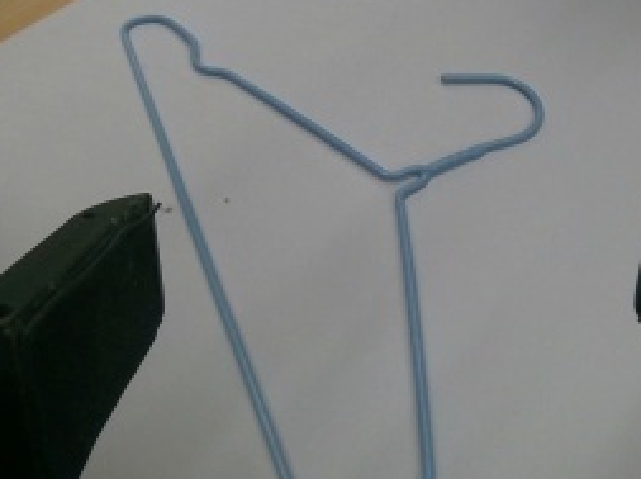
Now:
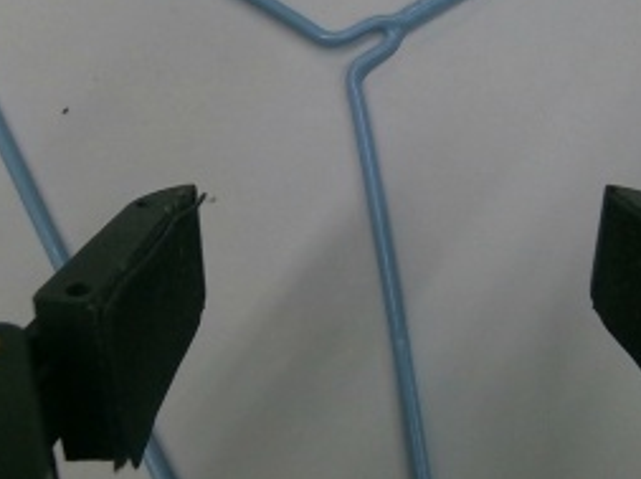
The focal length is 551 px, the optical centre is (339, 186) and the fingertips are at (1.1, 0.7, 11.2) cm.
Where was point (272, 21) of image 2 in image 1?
[354, 163]
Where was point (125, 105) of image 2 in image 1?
[263, 201]
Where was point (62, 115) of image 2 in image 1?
[224, 203]
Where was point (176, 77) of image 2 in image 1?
[294, 188]
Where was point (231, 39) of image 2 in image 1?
[329, 171]
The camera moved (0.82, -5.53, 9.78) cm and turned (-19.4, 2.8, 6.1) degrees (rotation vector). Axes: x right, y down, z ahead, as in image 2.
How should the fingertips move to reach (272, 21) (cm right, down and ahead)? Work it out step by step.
Same point in image 1: (354, 163)
Lens distortion: small
With the camera's turn undone = (354, 163) rotated by (19.4, -2.8, -6.1) degrees = (314, -34)
Parallax in y = -34 - 21 = -55 px
Pixels from centre = -34 - 186 = -220 px
Depth = (focal length * move down - pixels from centre * move ahead) / parallax = (551 * (-5.53) - (-220) * 9.78) / (-55) = (-3047.03 - (-2151.6)) / (-55) = -895.43 / (-55) = 16.3 cm
Right of the camera = (x - centre x) * depth / focal length = (272 - 339) * 16.3 / 551 = -2.0 cm
Down from the camera = (y - centre y) * depth / focal length = (21 - 186) * 16.3 / 551 = -4.9 cm
From the fingertips = (right, down, depth) - fingertips = (-2.0, -4.9, 16.3) - (1.1, 0.7, 11.2) = (-3.1, -5.6, 5.1) cm
Between the fingers? no
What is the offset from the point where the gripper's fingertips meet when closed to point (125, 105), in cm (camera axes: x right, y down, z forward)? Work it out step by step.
Same point in image 1: (263, 201)
Lens distortion: small
With the camera's turn undone = (263, 201) rotated by (19.4, -2.8, -6.1) degrees = (223, 19)
Parallax in x = 223 - 125 = 98 px
Pixels from centre = 223 - 339 = -116 px
Depth = (focal length * move right - pixels from centre * move ahead) / parallax = (551 * 0.82 - (-116) * 9.78) / 98 = (451.82 - (-1134.48)) / 98 = 1586.3 / 98 = 16.2 cm
Right of the camera = (x - centre x) * depth / focal length = (125 - 339) * 16.2 / 551 = -6.3 cm
Down from the camera = (y - centre y) * depth / focal length = (105 - 186) * 16.2 / 551 = -2.4 cm
From the fingertips = (right, down, depth) - fingertips = (-6.3, -2.4, 16.2) - (1.1, 0.7, 11.2) = (-7.4, -3.1, 5.0) cm
Between the fingers? no
